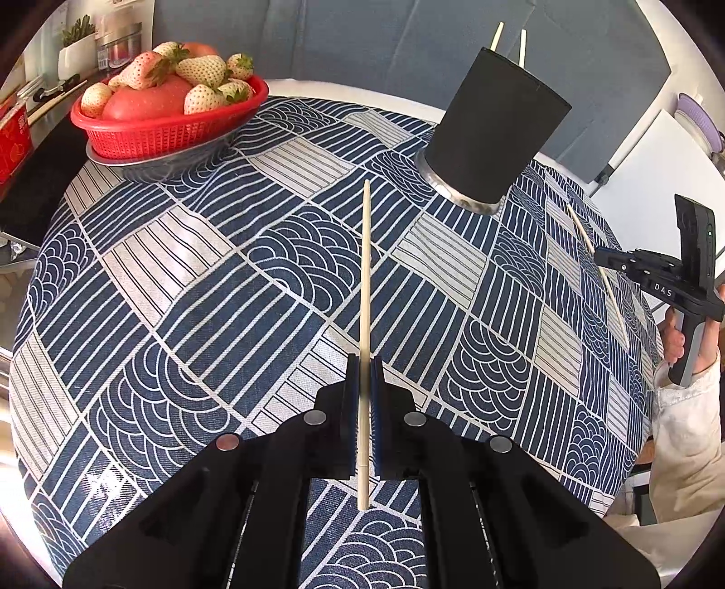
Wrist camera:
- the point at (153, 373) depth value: 11.4 cm
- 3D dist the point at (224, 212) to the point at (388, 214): 12.9 cm
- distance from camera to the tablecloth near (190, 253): 15.4 cm
